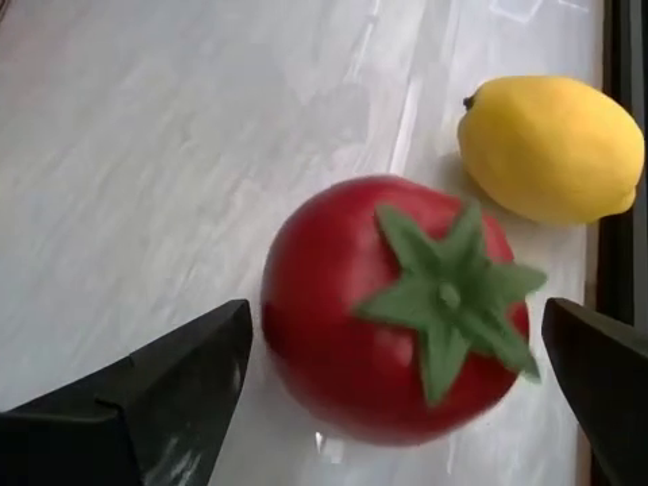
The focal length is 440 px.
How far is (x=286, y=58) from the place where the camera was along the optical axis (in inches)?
7.73

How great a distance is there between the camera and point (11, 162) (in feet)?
0.522

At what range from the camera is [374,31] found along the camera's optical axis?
0.211 meters

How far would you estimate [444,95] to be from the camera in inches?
7.96

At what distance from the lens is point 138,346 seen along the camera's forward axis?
142 mm

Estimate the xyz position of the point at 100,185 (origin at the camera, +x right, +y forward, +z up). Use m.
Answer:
(-0.078, 0.161, 0.020)

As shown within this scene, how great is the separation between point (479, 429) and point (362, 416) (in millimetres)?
70

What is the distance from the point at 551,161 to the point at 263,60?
4.96 inches

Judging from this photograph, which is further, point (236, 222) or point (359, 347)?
point (236, 222)

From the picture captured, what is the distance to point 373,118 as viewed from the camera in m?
0.191

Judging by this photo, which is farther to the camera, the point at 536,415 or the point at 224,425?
the point at 536,415

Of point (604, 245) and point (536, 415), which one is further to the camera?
point (604, 245)

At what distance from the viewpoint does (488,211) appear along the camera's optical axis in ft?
0.590

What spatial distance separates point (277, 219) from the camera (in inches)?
6.51

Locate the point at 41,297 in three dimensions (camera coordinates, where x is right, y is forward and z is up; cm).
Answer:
(-8.8, 14.3, -1.7)

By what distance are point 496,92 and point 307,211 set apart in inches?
3.61

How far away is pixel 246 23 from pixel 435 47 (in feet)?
0.297

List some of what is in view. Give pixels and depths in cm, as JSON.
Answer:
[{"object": "red tomato", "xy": [392, 311], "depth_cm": 9.3}, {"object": "yellow lemon", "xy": [548, 146], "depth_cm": 14.4}]
